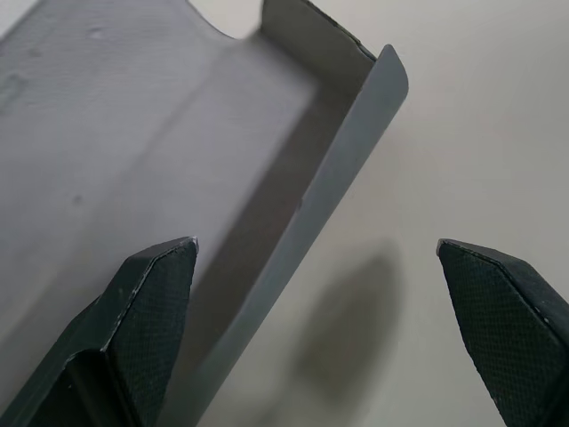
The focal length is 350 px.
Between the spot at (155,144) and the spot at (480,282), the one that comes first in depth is the spot at (480,282).
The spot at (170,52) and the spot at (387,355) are 13.3 centimeters apart.
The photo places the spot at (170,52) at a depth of 13.4 centimeters.
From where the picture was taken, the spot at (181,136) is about 12.4 centimeters away.
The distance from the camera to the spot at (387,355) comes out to 10.3 centimeters.
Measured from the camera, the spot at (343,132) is 10.2 centimeters away.
